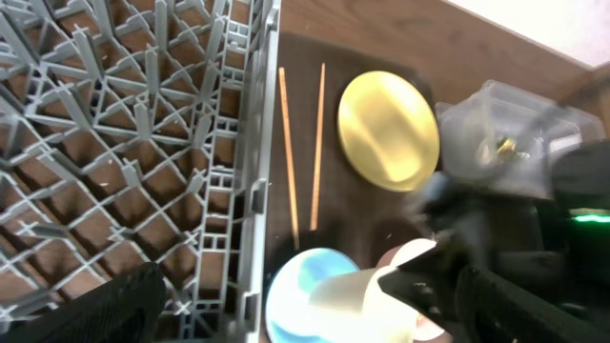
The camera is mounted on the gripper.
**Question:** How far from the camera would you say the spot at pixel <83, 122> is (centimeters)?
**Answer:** About 28.7cm from the camera.

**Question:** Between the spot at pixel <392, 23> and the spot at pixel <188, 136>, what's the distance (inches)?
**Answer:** The distance is about 16.3in.

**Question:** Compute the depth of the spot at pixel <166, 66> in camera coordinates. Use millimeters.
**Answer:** Roughly 351mm.

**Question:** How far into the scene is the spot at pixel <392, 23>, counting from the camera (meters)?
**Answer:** The spot at pixel <392, 23> sits about 0.547m away.

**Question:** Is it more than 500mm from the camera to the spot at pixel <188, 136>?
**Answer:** Nope.

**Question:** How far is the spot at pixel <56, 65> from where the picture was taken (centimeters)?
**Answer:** Approximately 30.1cm.

